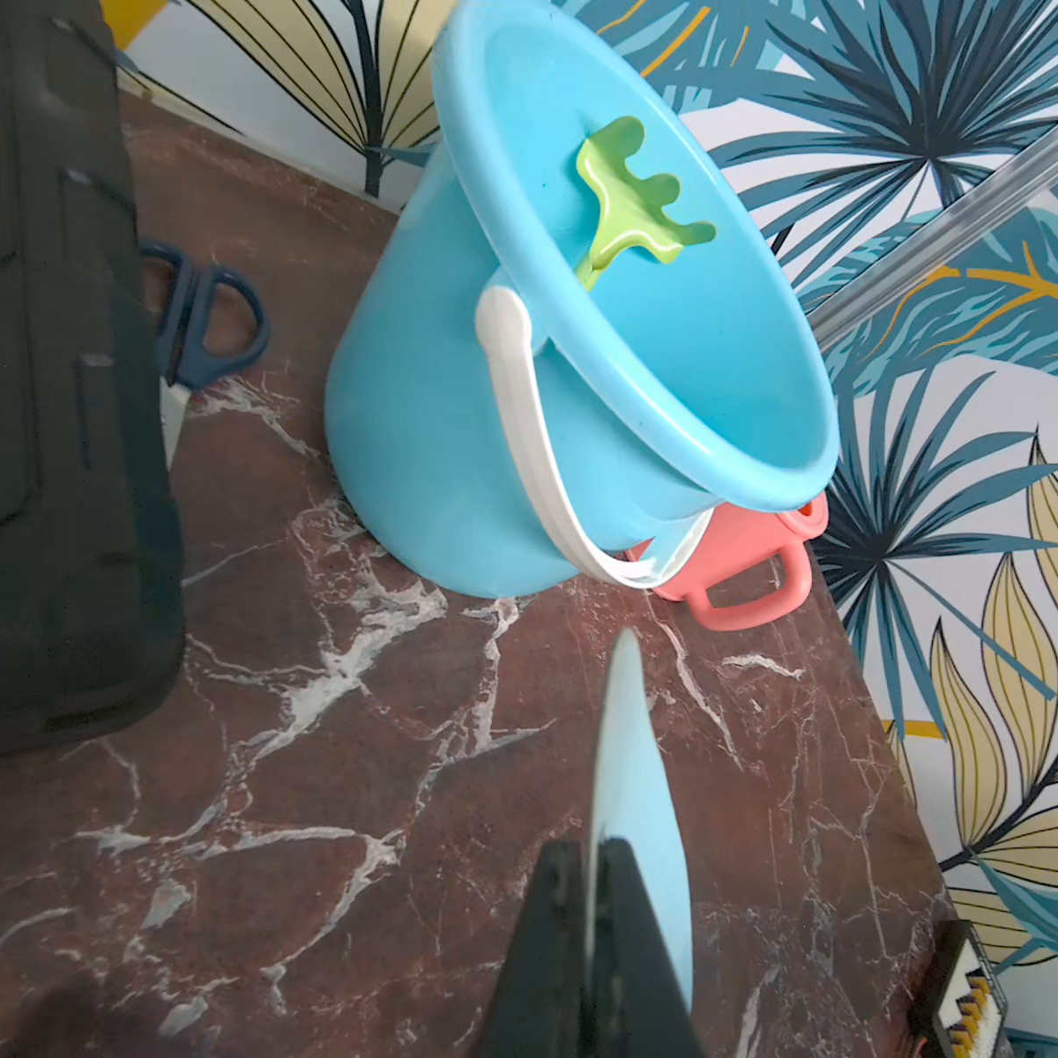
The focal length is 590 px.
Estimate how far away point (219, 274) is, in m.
0.291
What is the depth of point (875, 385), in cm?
70.7
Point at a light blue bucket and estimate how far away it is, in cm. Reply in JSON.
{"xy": [645, 406], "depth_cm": 16.8}
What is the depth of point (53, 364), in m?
0.164
